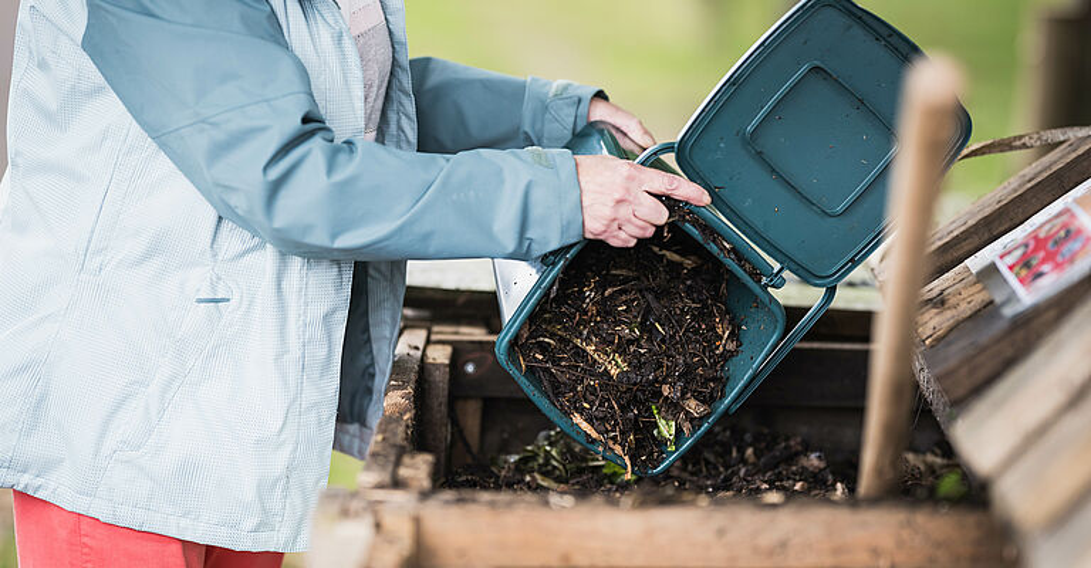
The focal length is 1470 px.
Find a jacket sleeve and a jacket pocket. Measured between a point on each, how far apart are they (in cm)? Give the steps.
Jacket sleeve: at (493, 108), depth ≈ 207.1 cm
Jacket pocket: at (179, 358), depth ≈ 168.0 cm
Gap across the image ≈ 47.8 cm
Depth gap = 207.1 - 168.0 = 39.1 cm
Straight-line distance = √(gap across the image² + depth gap²) = √(47.8² + 39.1²) = 61.8 cm
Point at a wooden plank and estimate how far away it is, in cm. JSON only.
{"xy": [395, 412], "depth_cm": 174.4}
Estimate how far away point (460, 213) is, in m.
1.608
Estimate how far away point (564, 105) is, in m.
2.014
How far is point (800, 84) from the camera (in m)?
1.713
